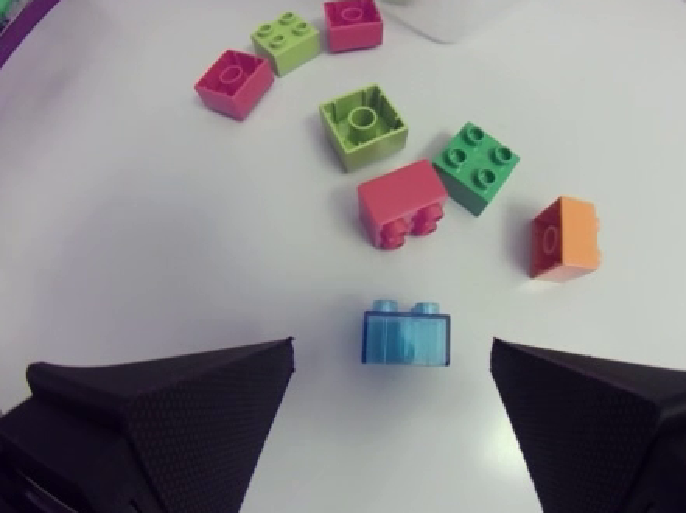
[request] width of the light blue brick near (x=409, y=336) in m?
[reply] 0.019 metres
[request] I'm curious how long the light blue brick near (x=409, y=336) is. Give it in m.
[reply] 0.031 metres
